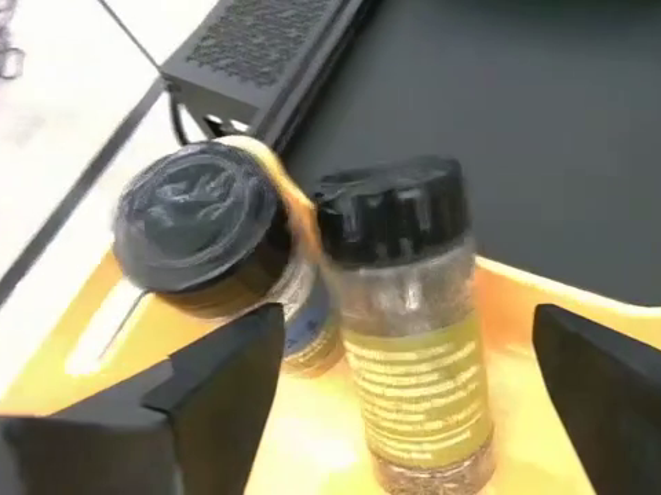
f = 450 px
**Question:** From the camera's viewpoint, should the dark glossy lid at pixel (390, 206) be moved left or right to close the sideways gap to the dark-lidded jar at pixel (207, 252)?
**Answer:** left

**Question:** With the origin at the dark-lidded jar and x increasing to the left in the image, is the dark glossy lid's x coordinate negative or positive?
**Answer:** negative

